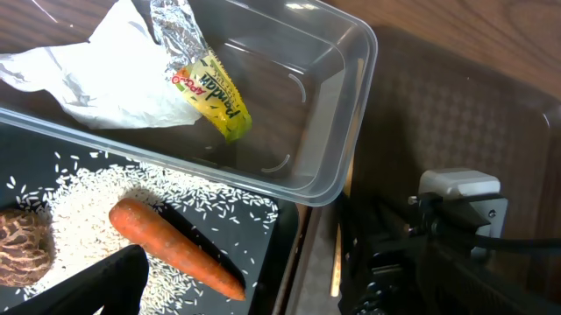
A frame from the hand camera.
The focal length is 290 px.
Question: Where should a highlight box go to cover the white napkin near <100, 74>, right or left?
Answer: Left

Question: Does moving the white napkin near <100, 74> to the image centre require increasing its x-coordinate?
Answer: Yes

